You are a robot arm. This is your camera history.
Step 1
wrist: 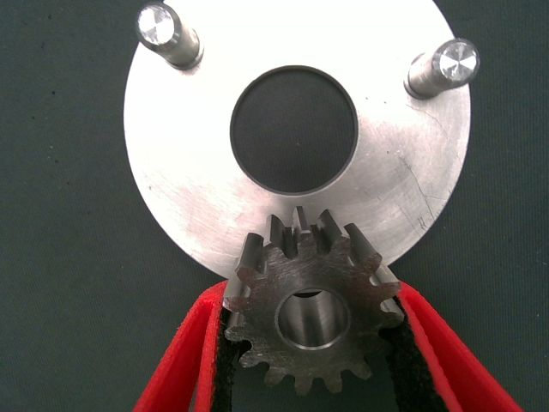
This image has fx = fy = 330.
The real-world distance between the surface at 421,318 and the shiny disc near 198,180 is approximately 9.7 cm.
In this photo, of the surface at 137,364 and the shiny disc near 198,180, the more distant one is the surface at 137,364.
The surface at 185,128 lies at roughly 13.2 cm from the camera.
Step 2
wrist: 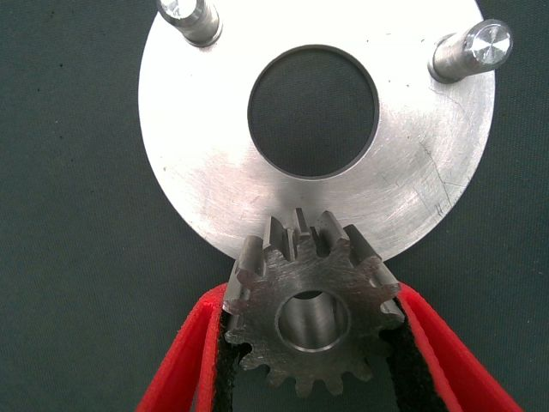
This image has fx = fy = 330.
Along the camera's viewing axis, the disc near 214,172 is 13.6 cm out.
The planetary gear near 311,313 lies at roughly 8.5 cm from the camera.
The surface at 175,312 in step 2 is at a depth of 15.9 cm.
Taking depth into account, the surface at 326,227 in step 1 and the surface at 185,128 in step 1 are 7.8 cm apart.
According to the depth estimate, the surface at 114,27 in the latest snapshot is 12.8 cm from the camera.
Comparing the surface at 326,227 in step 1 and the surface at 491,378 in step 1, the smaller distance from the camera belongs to the surface at 491,378 in step 1.
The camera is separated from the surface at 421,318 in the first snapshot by 7.5 cm.
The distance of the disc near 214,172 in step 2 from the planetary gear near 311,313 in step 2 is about 7.5 cm.
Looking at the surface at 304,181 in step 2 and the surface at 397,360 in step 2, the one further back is the surface at 304,181 in step 2.
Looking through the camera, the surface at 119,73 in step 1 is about 13.3 cm away.
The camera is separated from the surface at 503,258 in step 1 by 14.5 cm.
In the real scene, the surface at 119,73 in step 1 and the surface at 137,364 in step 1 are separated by 13.6 cm, point to point.
